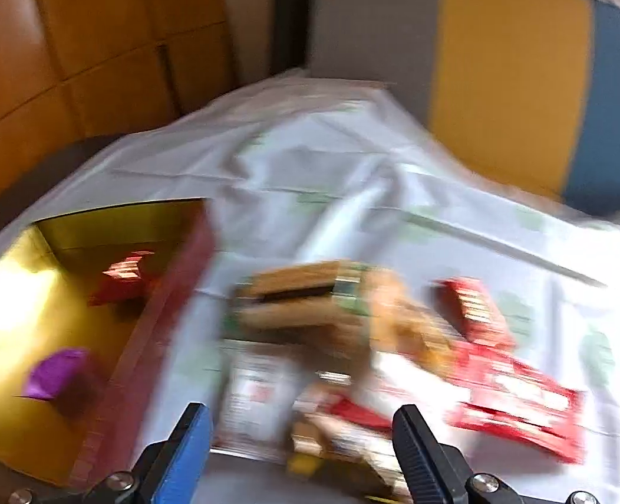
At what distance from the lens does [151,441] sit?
0.20m

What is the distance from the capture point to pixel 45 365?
20.5cm

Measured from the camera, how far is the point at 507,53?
67.7 cm

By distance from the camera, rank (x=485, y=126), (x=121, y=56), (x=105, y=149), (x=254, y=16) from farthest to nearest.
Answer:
(x=254, y=16) > (x=121, y=56) > (x=485, y=126) > (x=105, y=149)

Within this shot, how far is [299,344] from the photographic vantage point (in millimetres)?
254

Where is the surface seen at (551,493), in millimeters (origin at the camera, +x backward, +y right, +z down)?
(-156, 161, 146)

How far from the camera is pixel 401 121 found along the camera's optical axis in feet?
2.46

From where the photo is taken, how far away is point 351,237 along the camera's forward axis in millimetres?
347

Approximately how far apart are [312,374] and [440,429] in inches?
3.82

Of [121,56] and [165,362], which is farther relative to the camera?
[121,56]

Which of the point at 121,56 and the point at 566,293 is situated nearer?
the point at 566,293

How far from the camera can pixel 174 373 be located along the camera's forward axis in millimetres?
242

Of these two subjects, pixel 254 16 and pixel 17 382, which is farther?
pixel 254 16

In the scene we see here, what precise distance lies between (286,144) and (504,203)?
0.995 feet

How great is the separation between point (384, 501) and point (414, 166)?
39.6cm

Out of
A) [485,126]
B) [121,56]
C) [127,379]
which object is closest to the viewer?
[127,379]

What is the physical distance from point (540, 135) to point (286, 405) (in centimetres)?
86.1

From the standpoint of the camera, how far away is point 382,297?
9.52 inches

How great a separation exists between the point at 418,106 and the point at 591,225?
1.676 ft

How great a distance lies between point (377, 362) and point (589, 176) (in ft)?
2.83

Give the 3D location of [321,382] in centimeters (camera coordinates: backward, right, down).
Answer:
(-22.4, 0.8, 8.4)

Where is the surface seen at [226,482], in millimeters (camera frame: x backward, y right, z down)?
(-181, -50, 136)

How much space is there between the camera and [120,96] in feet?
3.18
